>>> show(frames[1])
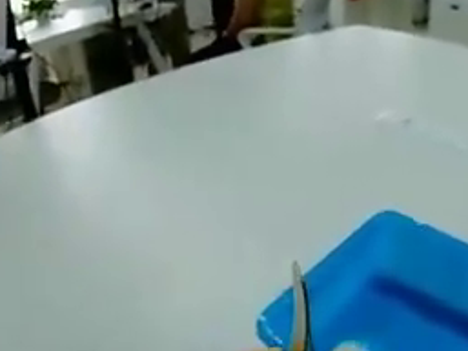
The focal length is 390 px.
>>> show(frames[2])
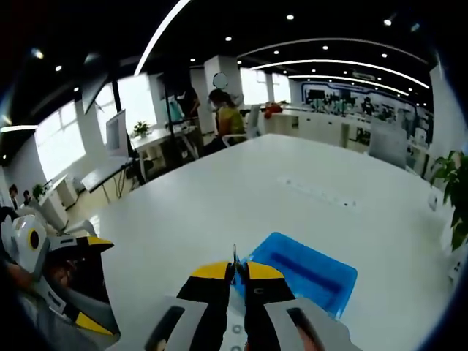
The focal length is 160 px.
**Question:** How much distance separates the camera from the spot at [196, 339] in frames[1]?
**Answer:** 228 mm

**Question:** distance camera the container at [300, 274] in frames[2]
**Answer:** 221 mm

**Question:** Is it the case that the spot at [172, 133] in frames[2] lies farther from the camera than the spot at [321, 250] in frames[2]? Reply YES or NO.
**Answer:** YES

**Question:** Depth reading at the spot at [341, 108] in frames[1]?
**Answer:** 510 mm

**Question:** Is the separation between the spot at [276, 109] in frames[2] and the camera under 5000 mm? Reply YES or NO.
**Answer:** YES

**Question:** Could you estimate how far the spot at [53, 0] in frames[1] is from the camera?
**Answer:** 2458 mm

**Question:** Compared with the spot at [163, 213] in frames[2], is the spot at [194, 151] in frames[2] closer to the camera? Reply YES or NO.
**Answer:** NO

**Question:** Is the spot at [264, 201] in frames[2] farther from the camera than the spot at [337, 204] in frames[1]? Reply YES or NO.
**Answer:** YES

